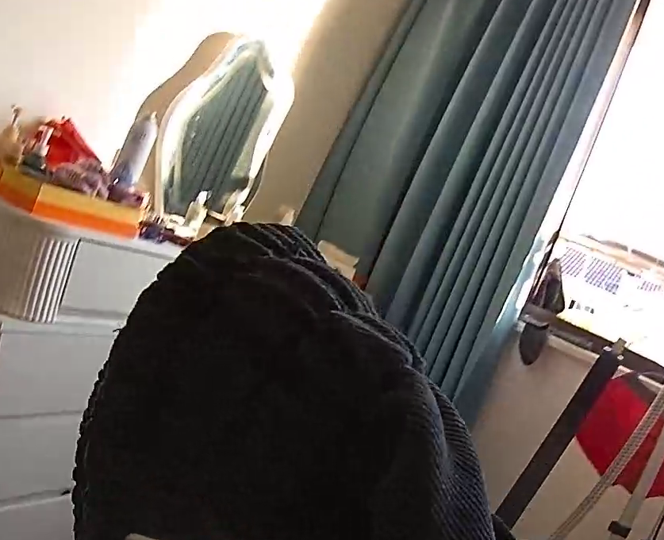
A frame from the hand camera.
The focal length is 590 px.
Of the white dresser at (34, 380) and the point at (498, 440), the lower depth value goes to the white dresser at (34, 380).
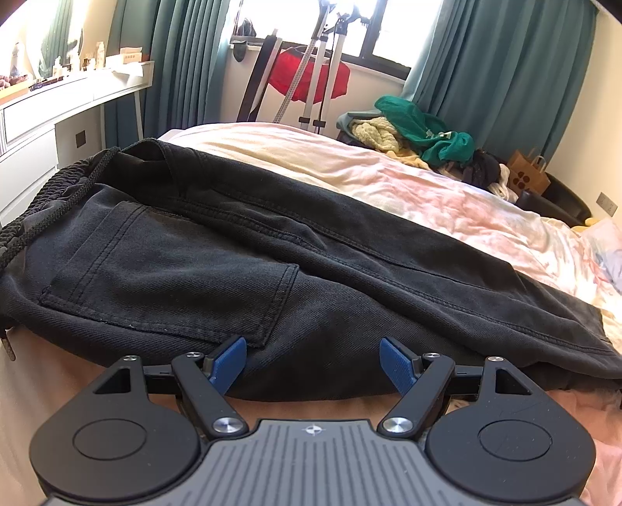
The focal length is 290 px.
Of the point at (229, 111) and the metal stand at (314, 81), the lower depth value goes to the metal stand at (314, 81).
